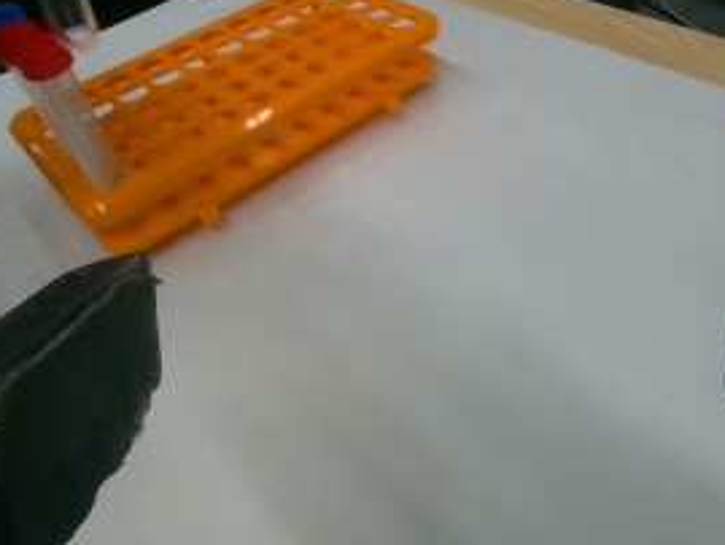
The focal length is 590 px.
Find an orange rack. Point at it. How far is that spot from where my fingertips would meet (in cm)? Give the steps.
Where the fingertips would meet: at (427, 286), depth ~ 11.2 cm
Orange rack: at (216, 109), depth ~ 32.3 cm
Ahead = object depth - fingertip depth = 32.3 - 11.2 = 21.1 cm
Right of the fingertips ~ -9.9 cm
Down from the fingertips ~ -8.3 cm
Total distance = sqrt(ahead**2 + right**2 + down**2) = sqrt(21.1**2 + (-9.9)**2 + (-8.3)**2) = 24.7 cm
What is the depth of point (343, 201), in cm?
33.1
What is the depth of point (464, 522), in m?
0.209
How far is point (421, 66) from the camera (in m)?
0.385
